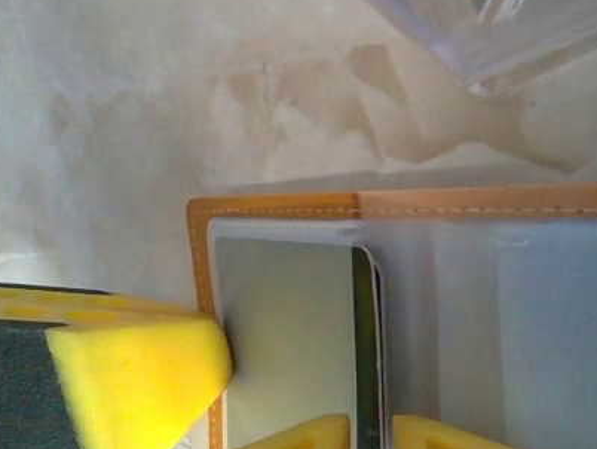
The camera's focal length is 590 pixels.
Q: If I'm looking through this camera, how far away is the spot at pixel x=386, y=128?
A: 102 millimeters
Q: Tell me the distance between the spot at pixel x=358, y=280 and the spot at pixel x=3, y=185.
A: 193 millimeters
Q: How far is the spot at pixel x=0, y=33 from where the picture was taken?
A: 226 millimeters
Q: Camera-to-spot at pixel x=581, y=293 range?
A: 75 millimeters
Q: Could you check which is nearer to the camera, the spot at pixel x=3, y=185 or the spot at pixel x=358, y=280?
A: The spot at pixel x=358, y=280
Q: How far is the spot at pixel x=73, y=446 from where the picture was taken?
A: 106 millimeters
